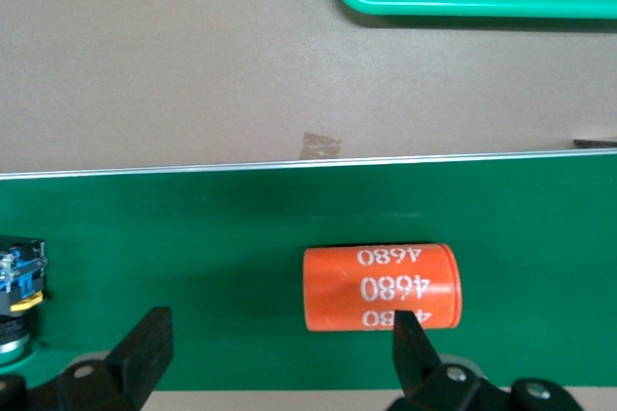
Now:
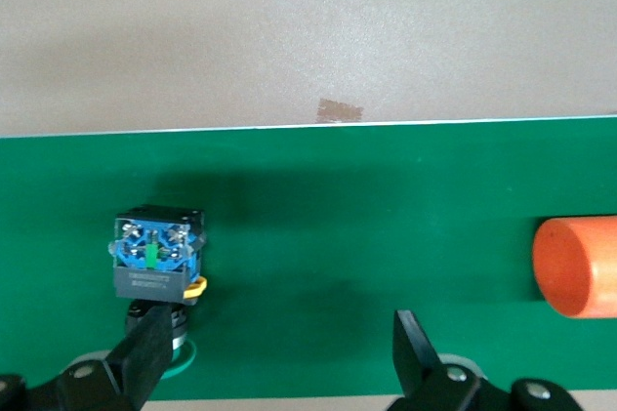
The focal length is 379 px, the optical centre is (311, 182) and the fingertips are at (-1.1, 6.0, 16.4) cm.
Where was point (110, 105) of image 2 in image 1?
[126, 141]
